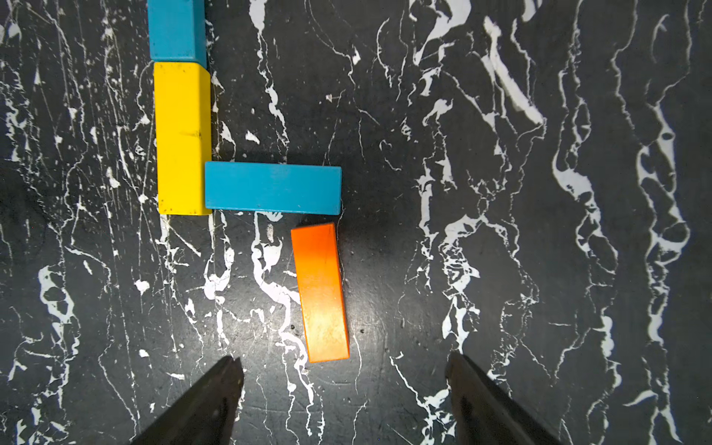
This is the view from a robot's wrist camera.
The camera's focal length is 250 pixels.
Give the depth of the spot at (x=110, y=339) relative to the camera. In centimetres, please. 19.5
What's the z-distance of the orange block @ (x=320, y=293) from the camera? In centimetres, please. 17.0
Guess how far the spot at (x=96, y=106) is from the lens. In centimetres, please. 17.7
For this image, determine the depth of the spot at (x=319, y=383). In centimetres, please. 19.2
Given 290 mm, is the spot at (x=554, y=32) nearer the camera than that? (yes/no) Yes
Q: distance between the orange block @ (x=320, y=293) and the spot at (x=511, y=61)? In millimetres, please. 193
